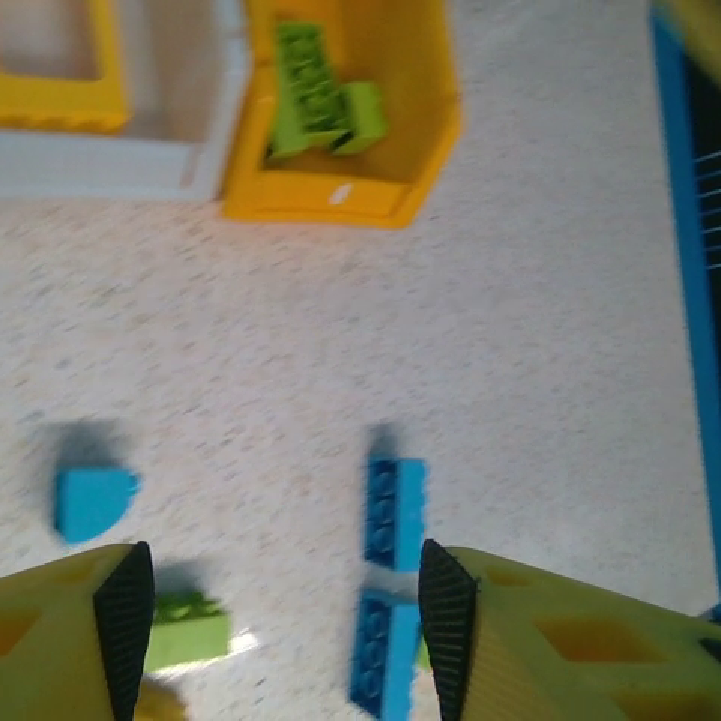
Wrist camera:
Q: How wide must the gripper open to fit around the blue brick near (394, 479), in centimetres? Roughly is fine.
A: 3 cm
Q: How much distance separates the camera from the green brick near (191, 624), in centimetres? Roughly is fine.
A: 26 cm
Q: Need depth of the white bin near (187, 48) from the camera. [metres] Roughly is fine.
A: 0.27 m
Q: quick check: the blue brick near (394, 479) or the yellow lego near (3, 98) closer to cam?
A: the yellow lego
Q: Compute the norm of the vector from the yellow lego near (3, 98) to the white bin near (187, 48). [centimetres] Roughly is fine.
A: 9 cm
